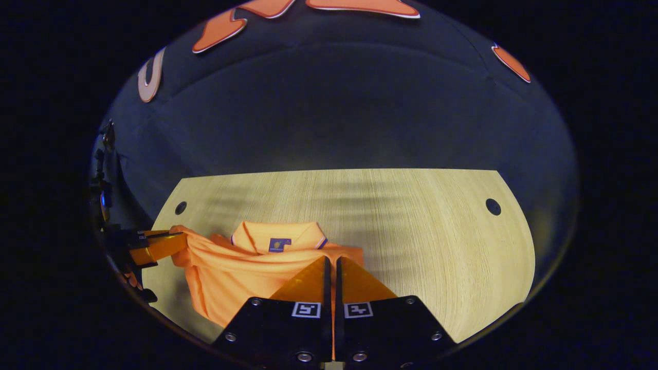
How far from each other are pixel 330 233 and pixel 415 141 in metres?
0.254

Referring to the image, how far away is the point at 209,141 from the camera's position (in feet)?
1.008

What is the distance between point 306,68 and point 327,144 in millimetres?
171

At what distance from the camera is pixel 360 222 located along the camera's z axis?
27.2cm

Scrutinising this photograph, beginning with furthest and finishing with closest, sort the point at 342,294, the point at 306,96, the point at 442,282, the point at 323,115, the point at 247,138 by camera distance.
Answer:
1. the point at 247,138
2. the point at 323,115
3. the point at 306,96
4. the point at 442,282
5. the point at 342,294

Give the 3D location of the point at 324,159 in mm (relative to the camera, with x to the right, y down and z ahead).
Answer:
(-12, -75, 353)

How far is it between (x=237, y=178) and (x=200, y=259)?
266mm

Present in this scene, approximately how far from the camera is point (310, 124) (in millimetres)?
274

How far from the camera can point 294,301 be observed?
2.61 inches

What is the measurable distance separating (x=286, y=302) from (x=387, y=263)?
0.622 feet

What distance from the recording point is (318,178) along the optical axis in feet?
1.205

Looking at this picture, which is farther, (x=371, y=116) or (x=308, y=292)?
(x=371, y=116)

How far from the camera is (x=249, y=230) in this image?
271 mm

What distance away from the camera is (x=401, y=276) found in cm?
19.0

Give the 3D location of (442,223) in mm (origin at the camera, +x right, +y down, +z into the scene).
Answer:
(204, 69, 243)

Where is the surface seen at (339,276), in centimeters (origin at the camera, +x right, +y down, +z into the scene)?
(0.7, 7.1, 10.5)

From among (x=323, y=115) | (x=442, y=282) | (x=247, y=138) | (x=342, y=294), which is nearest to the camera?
(x=342, y=294)

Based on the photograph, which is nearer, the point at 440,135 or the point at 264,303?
the point at 264,303

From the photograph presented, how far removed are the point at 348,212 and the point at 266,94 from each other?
27.5 cm

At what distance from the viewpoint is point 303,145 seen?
1.052 feet

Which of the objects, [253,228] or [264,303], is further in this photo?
[253,228]

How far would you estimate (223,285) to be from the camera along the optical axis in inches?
7.17

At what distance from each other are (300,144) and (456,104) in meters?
0.315
